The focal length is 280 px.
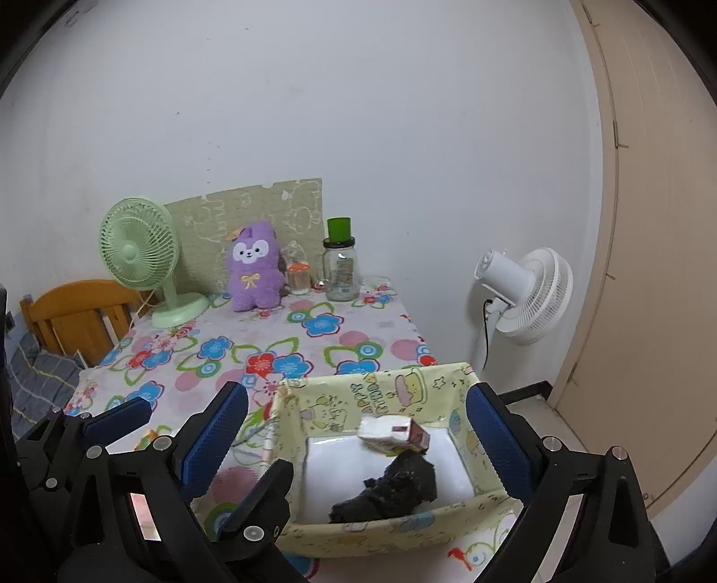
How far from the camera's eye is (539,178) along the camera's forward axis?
69.9 cm

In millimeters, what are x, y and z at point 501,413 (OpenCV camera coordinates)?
(53, 38, 85)

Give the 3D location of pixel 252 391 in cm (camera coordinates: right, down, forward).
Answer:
(-15.8, 12.8, 38.8)

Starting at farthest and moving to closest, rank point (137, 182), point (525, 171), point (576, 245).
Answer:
point (576, 245)
point (525, 171)
point (137, 182)

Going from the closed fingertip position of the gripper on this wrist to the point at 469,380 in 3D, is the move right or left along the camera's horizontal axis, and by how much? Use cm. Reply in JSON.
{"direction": "right", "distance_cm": 11.4}

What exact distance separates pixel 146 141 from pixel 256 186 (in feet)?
1.30

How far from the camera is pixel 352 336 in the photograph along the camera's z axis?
517mm

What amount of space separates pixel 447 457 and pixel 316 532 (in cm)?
19.0

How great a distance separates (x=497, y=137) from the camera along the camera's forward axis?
0.64 meters

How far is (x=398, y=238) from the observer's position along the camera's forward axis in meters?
0.75

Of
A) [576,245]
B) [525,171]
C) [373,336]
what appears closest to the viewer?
[373,336]

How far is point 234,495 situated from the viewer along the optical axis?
23.0cm

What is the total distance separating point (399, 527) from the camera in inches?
5.16

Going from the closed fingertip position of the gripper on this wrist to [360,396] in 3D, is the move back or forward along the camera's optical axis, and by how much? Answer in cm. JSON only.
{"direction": "forward", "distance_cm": 14.1}

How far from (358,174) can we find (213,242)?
44.0 centimetres

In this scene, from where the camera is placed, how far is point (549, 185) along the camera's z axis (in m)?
0.71

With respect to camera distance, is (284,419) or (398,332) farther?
(398,332)

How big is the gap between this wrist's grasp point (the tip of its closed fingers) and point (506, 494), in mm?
137

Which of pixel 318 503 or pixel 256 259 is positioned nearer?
pixel 318 503

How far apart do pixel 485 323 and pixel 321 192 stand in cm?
57.5

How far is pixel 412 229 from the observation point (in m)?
0.75

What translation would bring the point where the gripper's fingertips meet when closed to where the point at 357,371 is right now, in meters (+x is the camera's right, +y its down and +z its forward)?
(0.000, 0.063, 0.295)

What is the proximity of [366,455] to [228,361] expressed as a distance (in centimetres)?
30.7

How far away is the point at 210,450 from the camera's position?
0.07 meters

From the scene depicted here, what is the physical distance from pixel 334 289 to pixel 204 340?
316 mm

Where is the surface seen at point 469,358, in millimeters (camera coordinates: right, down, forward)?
(431, 195, 982)

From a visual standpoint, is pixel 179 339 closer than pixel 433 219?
Yes
